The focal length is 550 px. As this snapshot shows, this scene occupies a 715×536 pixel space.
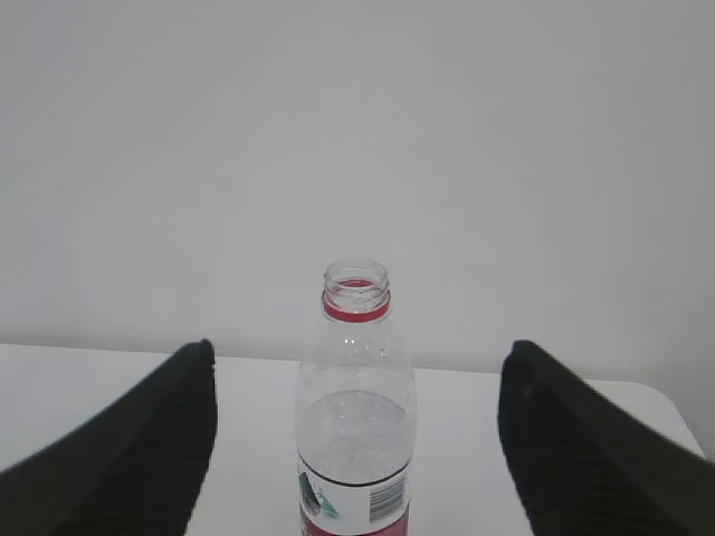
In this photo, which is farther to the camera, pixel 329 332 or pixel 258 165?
pixel 258 165

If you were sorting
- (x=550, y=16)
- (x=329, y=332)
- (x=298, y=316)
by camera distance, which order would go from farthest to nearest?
(x=298, y=316) → (x=550, y=16) → (x=329, y=332)

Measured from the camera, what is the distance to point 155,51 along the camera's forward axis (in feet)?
1.384

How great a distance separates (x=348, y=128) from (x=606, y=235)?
0.232m

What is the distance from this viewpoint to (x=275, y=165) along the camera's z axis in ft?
1.501

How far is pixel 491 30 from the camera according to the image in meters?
0.394

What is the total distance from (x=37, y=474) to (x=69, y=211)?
1.581 ft

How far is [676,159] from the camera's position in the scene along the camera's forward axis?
0.426 m

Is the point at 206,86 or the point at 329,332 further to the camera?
the point at 206,86

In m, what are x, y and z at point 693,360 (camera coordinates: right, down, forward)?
(0.307, 0.104, 0.510)

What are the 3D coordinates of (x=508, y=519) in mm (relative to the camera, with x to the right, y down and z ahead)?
(103, 190, 385)

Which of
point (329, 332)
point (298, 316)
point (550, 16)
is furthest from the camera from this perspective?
point (298, 316)

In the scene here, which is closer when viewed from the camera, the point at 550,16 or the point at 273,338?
the point at 550,16

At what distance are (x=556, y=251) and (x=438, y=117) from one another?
157 millimetres

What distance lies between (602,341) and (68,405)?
481 millimetres

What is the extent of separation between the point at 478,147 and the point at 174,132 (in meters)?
0.247

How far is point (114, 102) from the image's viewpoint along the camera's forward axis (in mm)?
444

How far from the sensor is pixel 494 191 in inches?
17.75

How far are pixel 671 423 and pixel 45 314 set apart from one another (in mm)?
594

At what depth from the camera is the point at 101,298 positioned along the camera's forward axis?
0.539 metres

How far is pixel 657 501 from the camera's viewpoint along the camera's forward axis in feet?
0.215

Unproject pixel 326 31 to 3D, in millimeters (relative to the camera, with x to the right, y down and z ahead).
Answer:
(-24, -158, 404)

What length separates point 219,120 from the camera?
1.453 ft
